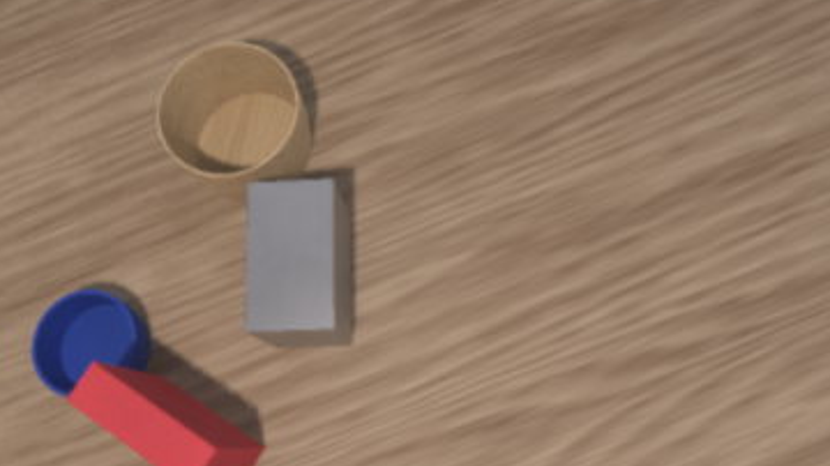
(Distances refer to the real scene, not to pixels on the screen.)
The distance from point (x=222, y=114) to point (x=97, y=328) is 16.2 centimetres.
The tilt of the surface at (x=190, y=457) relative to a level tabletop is 1 deg.
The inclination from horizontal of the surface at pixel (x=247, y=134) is 0 deg.
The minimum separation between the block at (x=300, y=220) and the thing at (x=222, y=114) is 1.1 centimetres.
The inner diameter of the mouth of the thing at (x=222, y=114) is 8.3 centimetres.
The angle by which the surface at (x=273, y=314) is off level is 0 deg.
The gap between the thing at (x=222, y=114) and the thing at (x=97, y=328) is 8.6 centimetres.
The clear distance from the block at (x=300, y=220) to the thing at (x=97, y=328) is 7.6 centimetres.
